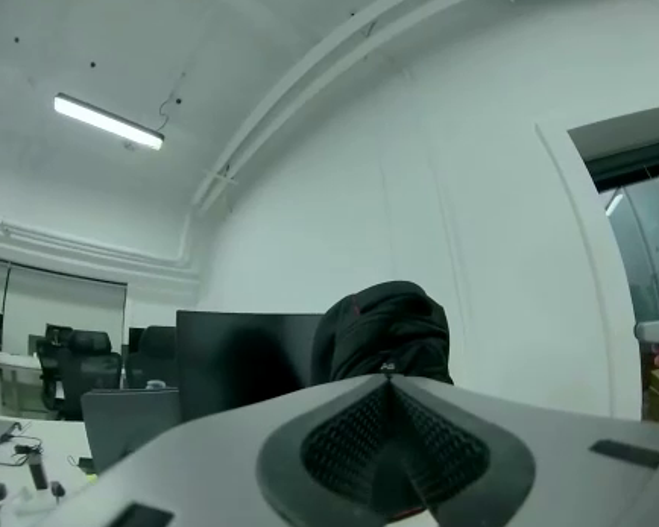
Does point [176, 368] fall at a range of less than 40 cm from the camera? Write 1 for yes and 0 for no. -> 0
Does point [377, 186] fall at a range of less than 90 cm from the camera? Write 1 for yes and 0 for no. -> 0
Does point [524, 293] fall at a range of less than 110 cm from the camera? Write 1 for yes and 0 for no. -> 1
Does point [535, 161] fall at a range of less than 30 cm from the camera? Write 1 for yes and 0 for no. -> 0
